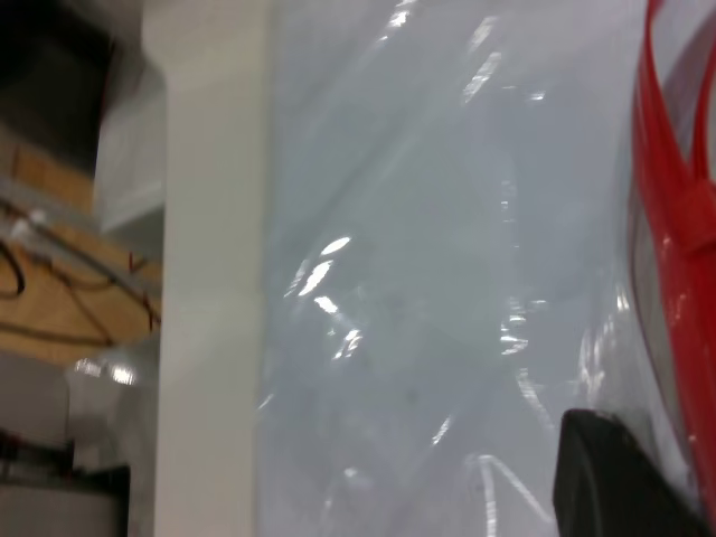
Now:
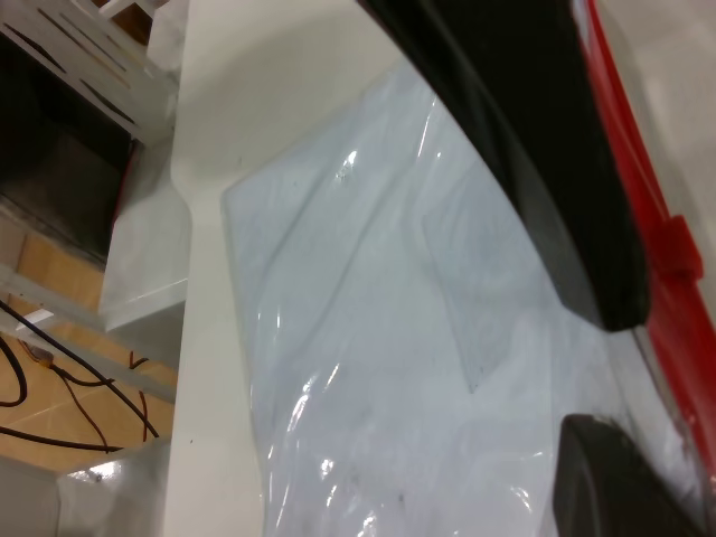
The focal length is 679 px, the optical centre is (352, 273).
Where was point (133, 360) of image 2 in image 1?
[133, 262]
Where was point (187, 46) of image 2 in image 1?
out of view
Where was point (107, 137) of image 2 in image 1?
[86, 35]
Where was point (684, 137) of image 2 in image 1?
out of view
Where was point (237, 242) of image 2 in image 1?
[212, 101]
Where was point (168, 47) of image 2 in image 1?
out of view
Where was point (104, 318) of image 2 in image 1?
[98, 219]
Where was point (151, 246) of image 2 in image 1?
[139, 145]
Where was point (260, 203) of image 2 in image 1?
[232, 59]
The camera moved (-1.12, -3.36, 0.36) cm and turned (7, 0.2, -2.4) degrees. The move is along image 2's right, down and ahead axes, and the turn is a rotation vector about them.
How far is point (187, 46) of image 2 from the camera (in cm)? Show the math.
Same point in image 1: out of view, so can't triangulate
Estimated depth ≈ 51.3 cm
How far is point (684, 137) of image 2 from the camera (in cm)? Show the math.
Same point in image 1: out of view, so can't triangulate
Estimated depth ≈ 25.4 cm
